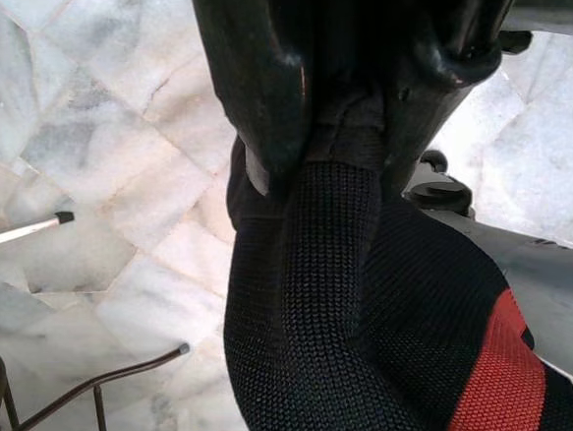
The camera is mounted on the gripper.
Input: distance camera the surface at (52, 409)
Output: 84.7 cm
Input: Range to the surface at (217, 232)?
Output: 89.4 cm
Input: Range to the surface at (164, 149)?
Output: 82.6 cm
Input: Depth-wise, which is further back, the surface at (151, 278) or the surface at (200, 386)?
Output: the surface at (200, 386)
Input: The surface at (151, 278) is how far from the surface at (91, 245)?
Output: 15.4 cm
Input: 50 cm — is the surface at (91, 245) closer than that to the camera?
Output: no
Input: Measure the straight-line distance from the surface at (217, 232) to the surface at (174, 150).
Output: 20.3 cm
Input: I'd like the distance from the camera to the surface at (174, 150).
Output: 82.7 cm
